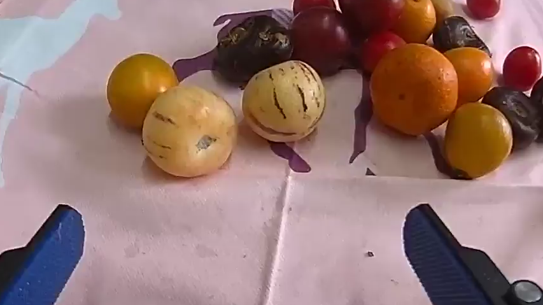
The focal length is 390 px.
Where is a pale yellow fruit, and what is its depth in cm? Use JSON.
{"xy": [190, 130], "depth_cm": 16.1}
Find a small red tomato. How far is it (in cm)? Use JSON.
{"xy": [522, 67], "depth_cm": 20.7}
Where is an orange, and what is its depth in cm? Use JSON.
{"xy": [412, 85], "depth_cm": 17.4}
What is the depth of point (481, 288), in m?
0.066
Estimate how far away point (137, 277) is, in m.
0.147
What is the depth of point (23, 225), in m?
0.158
